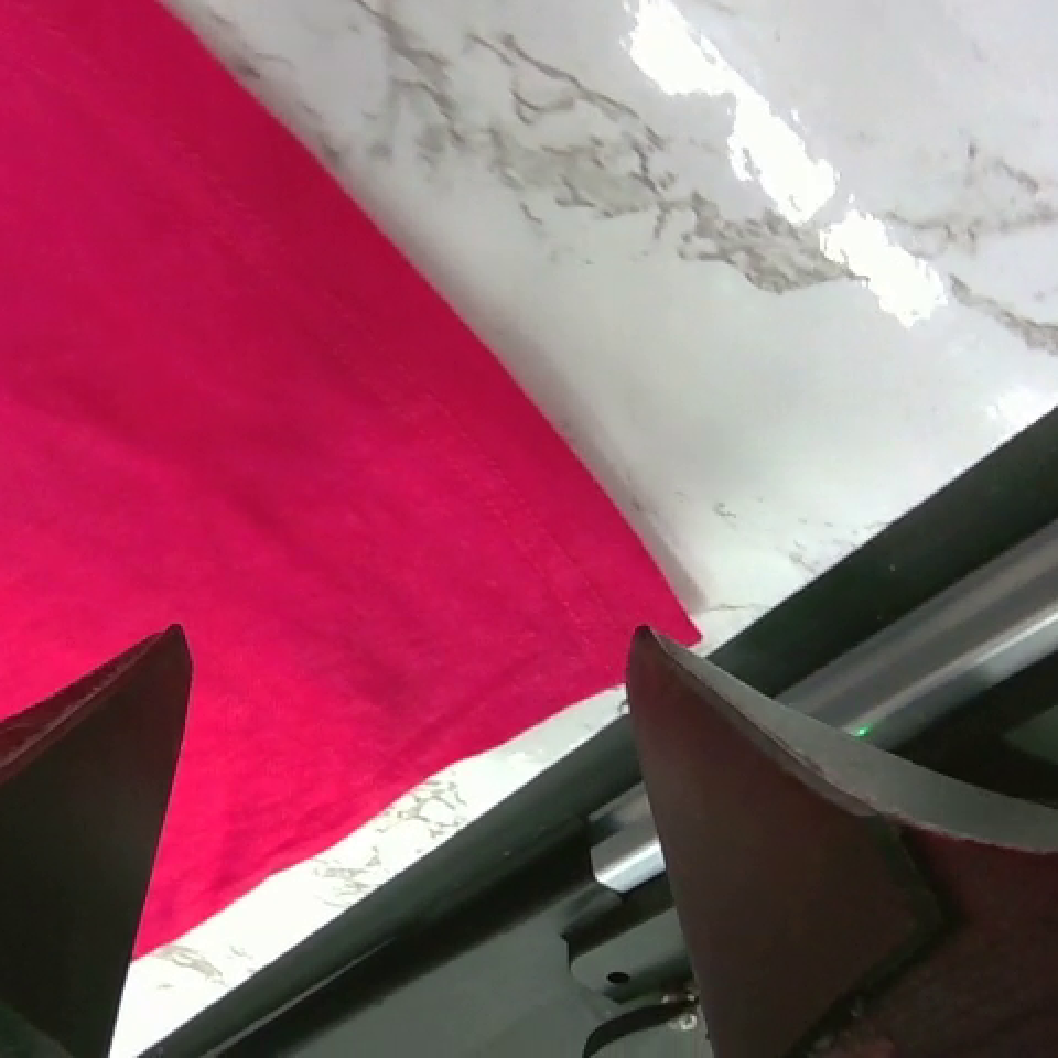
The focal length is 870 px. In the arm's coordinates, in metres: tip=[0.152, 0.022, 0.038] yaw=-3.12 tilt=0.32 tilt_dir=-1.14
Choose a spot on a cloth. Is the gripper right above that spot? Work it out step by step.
Cloth: at (78, 373)
Spot straight below the gripper: (425, 549)
Offset right in the picture ≈ -0.065 m
Offset up in the picture ≈ 0.036 m
Picture right, in the arm's axes = (cos(yaw), sin(yaw)) = (cos(-3.12), sin(-3.12)) = (-1.000, -0.022)
Picture up, in the arm's axes = (-sin(yaw), cos(yaw)) = (0.022, -1.000)
Move = offset right × picture right + offset up × picture up = -0.065 × (-1.000, -0.022) + 0.036 × (0.022, -1.000) = (0.066, -0.035) m
Goal = tip + move = (0.152, 0.022) + (0.066, -0.035) = (0.218, -0.013) m
Length of the move = √(0.066² + (-0.035)²) = 0.075 m
Lined up (within 0.02 m)? 0.075 ≥ 0.02, so no
